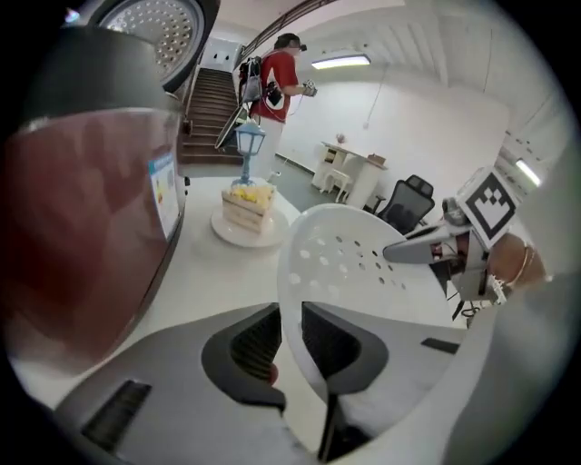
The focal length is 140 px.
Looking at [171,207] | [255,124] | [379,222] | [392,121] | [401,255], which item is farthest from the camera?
[392,121]

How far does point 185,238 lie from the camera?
0.187 m

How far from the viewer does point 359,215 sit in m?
0.175

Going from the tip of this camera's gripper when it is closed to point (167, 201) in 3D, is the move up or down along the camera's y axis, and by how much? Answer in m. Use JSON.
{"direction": "up", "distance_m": 0.080}

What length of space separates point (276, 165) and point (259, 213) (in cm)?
297.7

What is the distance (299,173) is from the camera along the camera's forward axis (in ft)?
9.167

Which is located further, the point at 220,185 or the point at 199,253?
the point at 220,185

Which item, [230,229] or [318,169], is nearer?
[230,229]

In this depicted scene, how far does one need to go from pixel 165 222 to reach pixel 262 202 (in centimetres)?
14.2

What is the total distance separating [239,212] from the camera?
22.6 cm

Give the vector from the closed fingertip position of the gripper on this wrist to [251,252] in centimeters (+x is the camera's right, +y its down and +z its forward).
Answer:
(-7.1, -2.2, 10.0)

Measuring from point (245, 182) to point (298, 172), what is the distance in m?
2.773

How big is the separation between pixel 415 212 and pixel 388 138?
121.7 centimetres

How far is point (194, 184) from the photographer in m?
0.321

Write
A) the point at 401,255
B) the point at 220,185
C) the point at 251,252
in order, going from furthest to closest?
the point at 220,185, the point at 251,252, the point at 401,255

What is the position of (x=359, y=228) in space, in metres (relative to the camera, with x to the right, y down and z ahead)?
(0.094, -0.007, 0.176)

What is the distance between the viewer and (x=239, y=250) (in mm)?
206

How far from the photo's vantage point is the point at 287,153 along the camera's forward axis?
3434mm

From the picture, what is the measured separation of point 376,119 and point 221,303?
2.771 meters

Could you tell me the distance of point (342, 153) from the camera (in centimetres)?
188.3

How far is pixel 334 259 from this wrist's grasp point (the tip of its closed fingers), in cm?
6.8

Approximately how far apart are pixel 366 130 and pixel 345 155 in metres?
0.623

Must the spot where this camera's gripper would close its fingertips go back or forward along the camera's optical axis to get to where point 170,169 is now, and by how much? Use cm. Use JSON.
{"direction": "back", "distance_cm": 2.5}

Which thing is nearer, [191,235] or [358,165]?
[191,235]

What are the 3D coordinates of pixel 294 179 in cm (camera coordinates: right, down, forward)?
(5.5, -98.4, 238.4)

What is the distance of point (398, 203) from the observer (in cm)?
138.0

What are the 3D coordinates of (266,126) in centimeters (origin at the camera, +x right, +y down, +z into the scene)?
(-22.8, -97.3, 104.8)
